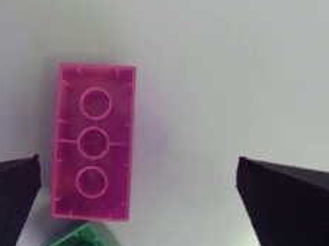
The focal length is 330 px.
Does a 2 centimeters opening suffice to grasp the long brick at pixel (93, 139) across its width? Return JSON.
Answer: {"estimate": false}
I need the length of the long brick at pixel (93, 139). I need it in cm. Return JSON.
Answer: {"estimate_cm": 6.4}
